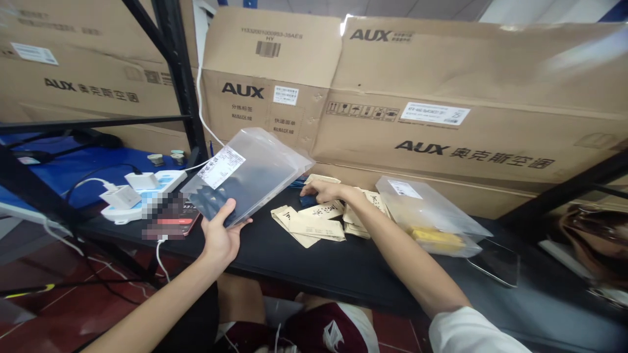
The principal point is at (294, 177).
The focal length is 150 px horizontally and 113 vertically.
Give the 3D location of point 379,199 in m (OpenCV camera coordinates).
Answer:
(0.263, 0.091, 0.477)

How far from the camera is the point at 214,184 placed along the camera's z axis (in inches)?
11.59

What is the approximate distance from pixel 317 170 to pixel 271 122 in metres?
0.26

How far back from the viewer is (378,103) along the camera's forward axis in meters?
0.40

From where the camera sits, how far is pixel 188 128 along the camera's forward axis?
521 millimetres

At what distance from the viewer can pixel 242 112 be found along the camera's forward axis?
46.9cm

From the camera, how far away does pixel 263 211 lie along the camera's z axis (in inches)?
16.29

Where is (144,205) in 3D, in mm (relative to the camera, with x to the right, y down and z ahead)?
(-333, 84, 345)

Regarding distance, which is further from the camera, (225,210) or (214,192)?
(214,192)

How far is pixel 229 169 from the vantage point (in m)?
0.28

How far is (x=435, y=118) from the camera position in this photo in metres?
0.39

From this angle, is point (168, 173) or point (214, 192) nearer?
point (214, 192)

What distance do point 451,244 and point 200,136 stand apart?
813 mm

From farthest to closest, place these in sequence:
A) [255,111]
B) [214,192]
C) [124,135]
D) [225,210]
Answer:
[124,135] → [255,111] → [214,192] → [225,210]

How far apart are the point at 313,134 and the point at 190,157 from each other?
478 mm

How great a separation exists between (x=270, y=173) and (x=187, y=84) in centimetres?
45.6

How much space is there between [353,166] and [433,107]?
0.889ft

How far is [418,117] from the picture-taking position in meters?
0.40

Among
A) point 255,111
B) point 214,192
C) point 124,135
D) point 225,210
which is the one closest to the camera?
point 225,210

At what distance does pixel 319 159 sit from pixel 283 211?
26.1 centimetres

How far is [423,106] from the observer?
1.263 feet

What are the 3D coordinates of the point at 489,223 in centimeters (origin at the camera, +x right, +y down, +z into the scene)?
(74.2, 22.9, 58.5)
